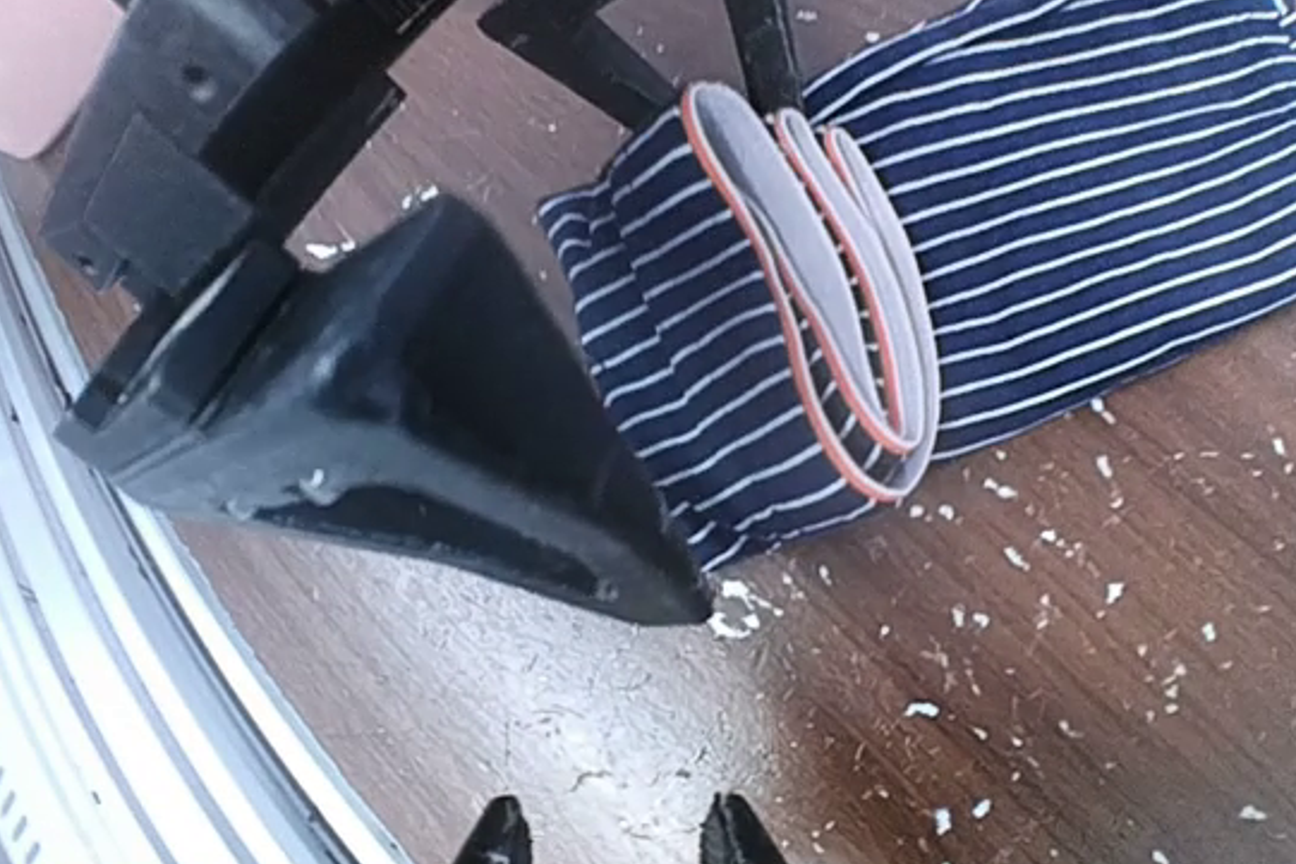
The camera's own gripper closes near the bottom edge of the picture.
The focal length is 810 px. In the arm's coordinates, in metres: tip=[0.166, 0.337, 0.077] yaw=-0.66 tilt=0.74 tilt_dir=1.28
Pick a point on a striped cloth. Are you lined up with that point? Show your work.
Striped cloth: pixel (1110, 149)
Spot straight below the gripper: (724, 744)
Gap right in the image ≈ 0.097 m
Gap up in the image ≈ 0.117 m
Image right, in the arm's axes = (cos(yaw), sin(yaw)) = (cos(-0.66), sin(-0.66)) = (0.790, -0.613)
Image up, in the arm's axes = (-sin(yaw), cos(yaw)) = (0.613, 0.790)
Move = gap right × image right + gap up × image up = 0.097 × (0.790, -0.613) + 0.117 × (0.613, 0.790) = (0.148, 0.033) m
Target = tip + move = (0.166, 0.337) + (0.148, 0.033) = (0.314, 0.370) m
Length of the move = √(0.148² + 0.033²) = 0.152 m
Lined up (within 0.02 m)? 0.152 ≥ 0.02, so no
